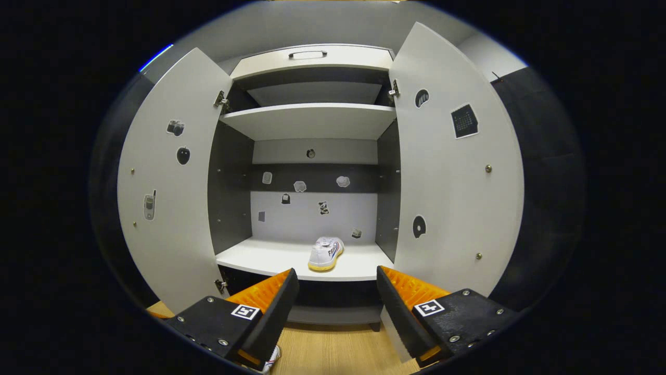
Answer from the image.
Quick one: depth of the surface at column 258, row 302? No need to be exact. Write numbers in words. three inches
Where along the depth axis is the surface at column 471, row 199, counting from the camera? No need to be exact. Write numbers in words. five inches
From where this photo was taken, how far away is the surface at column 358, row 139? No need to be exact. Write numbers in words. twenty-five inches
